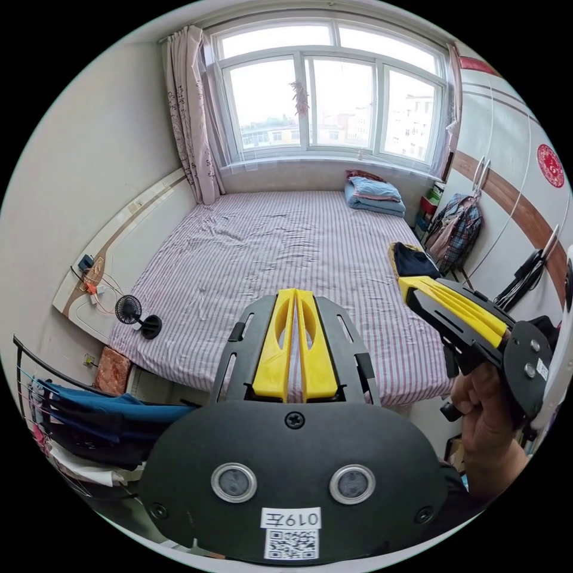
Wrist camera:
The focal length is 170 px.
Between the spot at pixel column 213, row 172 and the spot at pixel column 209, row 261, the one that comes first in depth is the spot at pixel column 209, row 261.
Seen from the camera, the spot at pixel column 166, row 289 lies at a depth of 1.22 metres.
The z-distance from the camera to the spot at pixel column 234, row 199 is 2.09 metres.
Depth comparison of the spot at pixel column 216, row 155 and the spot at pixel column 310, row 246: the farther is the spot at pixel column 216, row 155.
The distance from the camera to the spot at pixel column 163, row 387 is 1.28 metres.
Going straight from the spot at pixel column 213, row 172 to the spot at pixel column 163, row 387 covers 2.71 metres.
